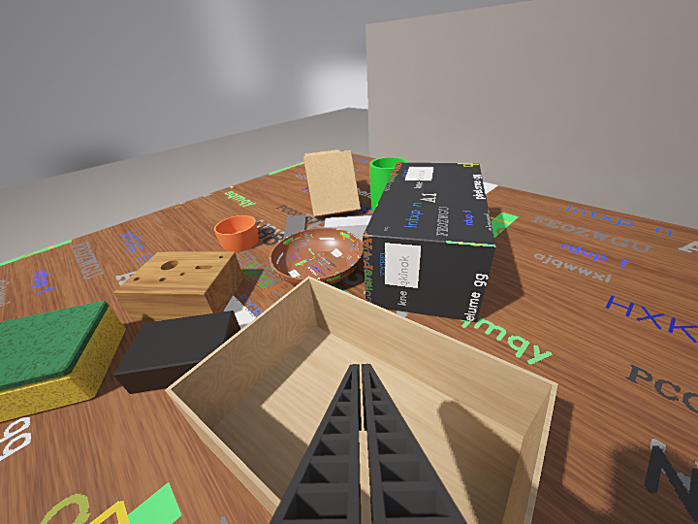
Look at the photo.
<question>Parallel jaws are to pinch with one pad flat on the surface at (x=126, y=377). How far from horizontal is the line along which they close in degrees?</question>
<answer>2</answer>
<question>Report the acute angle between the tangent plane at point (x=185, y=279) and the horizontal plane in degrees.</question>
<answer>2</answer>
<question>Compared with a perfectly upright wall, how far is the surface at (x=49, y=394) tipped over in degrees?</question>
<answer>0</answer>
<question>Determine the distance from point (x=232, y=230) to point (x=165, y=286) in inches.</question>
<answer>5.1</answer>
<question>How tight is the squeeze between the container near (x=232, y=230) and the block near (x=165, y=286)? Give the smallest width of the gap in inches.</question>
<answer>1.7</answer>
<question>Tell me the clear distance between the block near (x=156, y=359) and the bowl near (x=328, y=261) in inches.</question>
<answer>2.0</answer>
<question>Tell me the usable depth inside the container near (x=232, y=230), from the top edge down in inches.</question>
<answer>0.7</answer>
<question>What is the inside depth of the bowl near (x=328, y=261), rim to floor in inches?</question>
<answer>0.8</answer>
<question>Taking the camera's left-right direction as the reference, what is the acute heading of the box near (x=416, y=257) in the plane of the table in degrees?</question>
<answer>74</answer>
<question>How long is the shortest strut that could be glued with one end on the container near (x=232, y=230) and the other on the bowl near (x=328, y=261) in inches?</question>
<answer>1.8</answer>
